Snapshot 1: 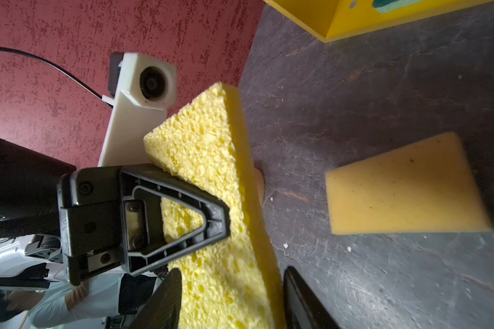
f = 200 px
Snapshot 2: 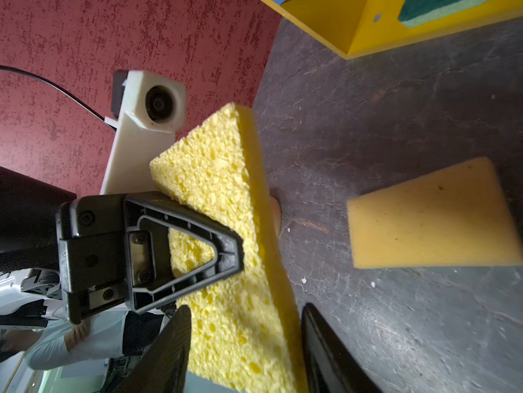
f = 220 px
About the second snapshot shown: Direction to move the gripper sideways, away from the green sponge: left.
